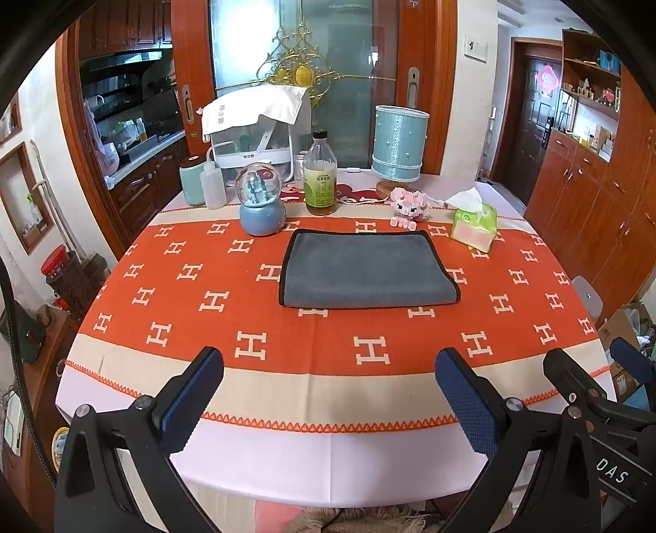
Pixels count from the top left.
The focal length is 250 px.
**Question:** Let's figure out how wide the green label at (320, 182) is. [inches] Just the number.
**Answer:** 2.7

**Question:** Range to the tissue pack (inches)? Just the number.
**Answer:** 18.7

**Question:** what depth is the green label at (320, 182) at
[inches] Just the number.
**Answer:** 20.4

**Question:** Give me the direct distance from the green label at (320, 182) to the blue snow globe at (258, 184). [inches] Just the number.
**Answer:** 5.2

